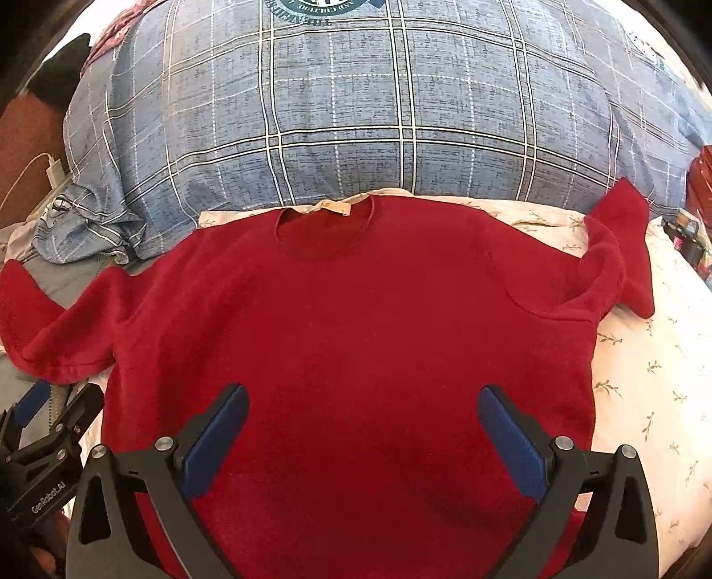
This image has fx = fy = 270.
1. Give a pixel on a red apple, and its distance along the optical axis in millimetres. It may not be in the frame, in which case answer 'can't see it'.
can't see it
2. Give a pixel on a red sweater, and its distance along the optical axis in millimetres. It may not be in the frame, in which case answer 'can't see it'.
(356, 321), 172 millimeters
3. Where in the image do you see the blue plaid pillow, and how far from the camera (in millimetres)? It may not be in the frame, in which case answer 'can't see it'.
(356, 125), 255 millimeters
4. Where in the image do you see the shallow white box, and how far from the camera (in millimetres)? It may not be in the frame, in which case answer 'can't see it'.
can't see it
